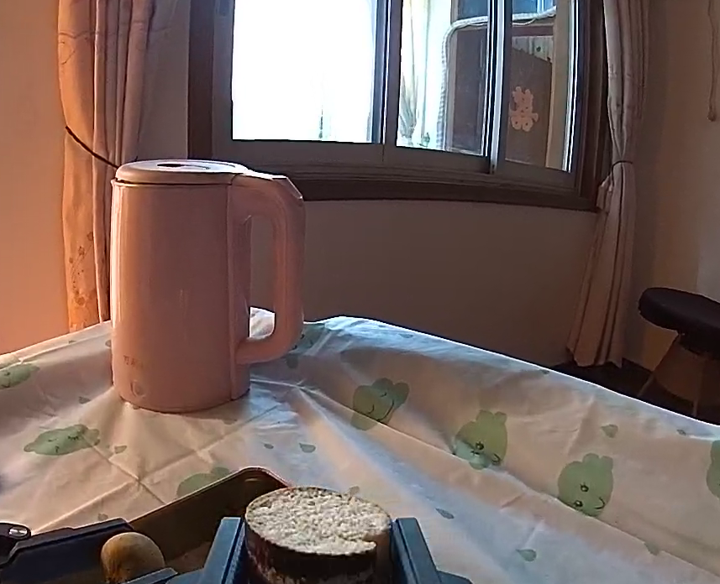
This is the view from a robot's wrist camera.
Taking pixel (x=348, y=419) as the reference, pixel (x=408, y=293) is farther away by 1.21 m.
The distance from the camera to pixel (x=405, y=33) is 1.51 m.
From the lens, pixel (x=572, y=492) is about 0.35 m away.
